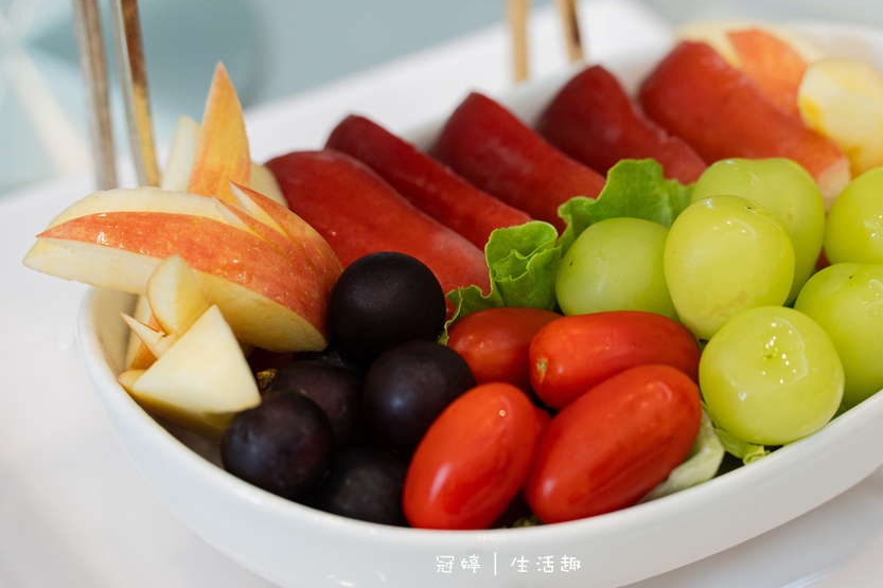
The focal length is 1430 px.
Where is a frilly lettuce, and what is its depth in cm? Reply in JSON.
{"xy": [546, 249], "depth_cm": 31.8}
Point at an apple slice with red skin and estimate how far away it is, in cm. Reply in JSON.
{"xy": [205, 245], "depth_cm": 29.4}
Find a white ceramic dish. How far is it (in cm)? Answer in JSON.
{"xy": [599, 538], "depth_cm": 26.9}
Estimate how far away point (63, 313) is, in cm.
40.0
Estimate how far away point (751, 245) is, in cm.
29.2
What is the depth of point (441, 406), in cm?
27.8
